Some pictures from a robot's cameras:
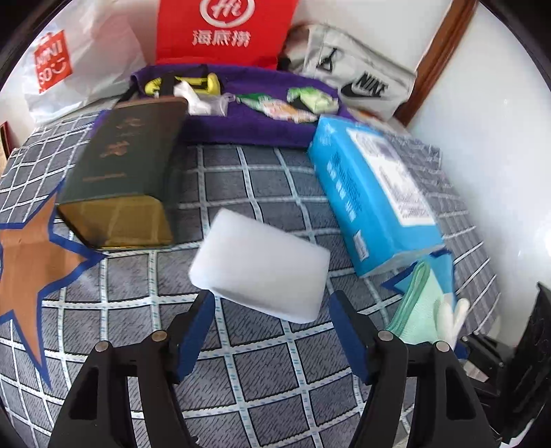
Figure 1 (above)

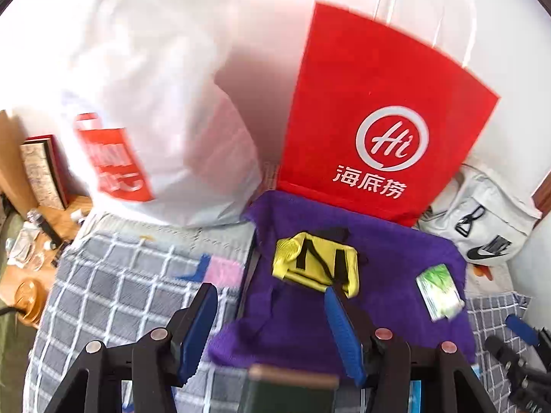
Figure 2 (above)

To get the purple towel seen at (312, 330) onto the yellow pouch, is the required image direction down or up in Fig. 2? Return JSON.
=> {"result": "up"}
